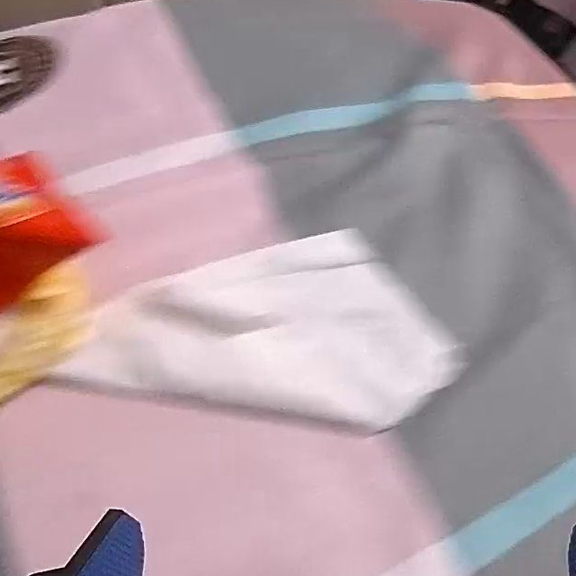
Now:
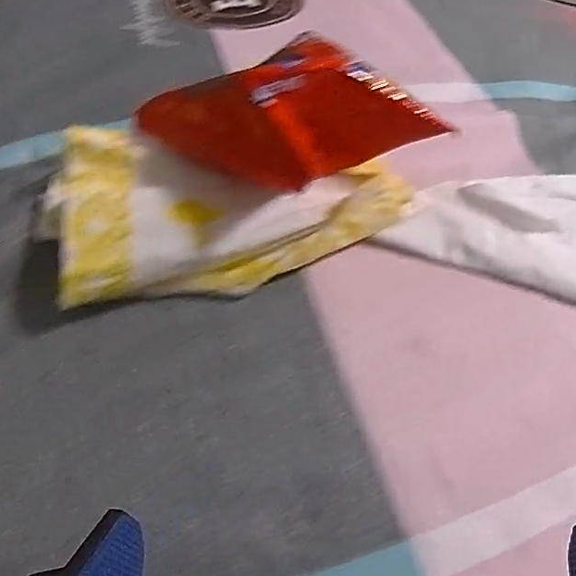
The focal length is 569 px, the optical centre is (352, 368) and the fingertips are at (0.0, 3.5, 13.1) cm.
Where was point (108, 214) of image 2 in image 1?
out of view
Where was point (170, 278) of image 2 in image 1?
out of view
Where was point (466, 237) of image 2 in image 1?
[153, 358]
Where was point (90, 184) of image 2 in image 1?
out of view
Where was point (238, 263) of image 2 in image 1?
out of view
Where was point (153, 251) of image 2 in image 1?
out of view
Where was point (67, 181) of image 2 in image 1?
out of view
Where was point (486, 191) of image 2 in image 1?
[185, 290]
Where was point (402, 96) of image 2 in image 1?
[31, 219]
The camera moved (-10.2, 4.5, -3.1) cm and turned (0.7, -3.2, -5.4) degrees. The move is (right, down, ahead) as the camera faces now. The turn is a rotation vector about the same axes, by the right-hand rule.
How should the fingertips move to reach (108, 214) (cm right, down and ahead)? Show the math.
Same point in image 1: out of view, so can't triangulate
Depth ≈ 16.5 cm
Right of the camera ≈ -7.8 cm
Down from the camera ≈ -4.9 cm
Offset = (right, down, depth) - fingertips = (-7.8, -4.9, 16.5) - (0.0, 3.5, 13.1) = (-7.8, -8.4, 3.4) cm
If I closed now, would that point be between the fingertips? no
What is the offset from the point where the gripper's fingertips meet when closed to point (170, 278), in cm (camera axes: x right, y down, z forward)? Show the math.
Same point in image 1: out of view, so can't triangulate
Depth ≈ 17.8 cm
Right of the camera ≈ -5.9 cm
Down from the camera ≈ -2.9 cm
Offset = (right, down, depth) - fingertips = (-5.9, -2.9, 17.8) - (0.0, 3.5, 13.1) = (-5.9, -6.4, 4.7) cm
If I closed now, would that point be between the fingertips? no
